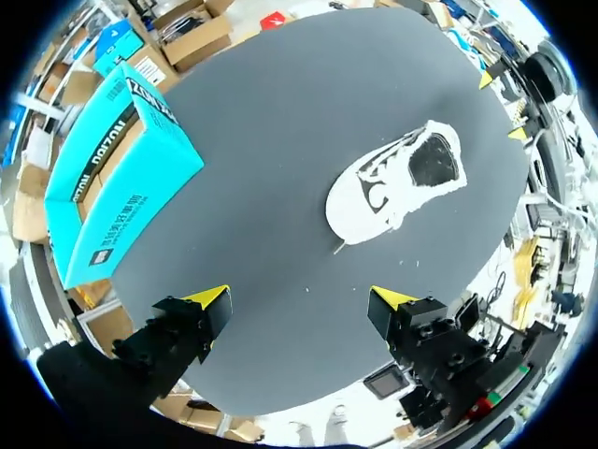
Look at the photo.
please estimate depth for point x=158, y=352 4.5 cm
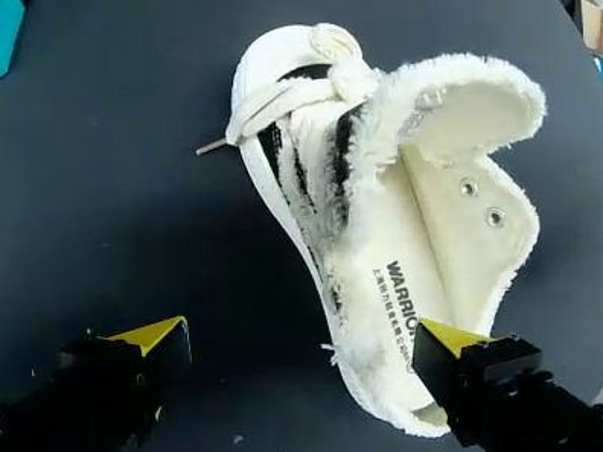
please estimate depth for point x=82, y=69 18.4 cm
